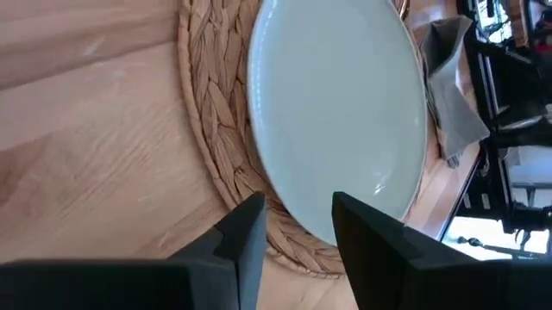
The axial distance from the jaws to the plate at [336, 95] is 0.18 meters.
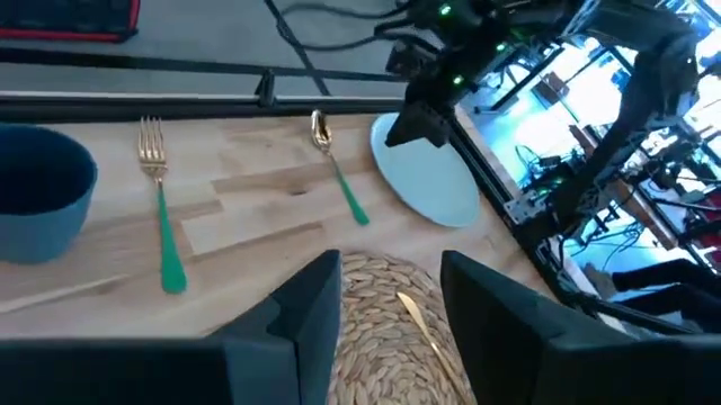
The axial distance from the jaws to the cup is 0.18 meters.
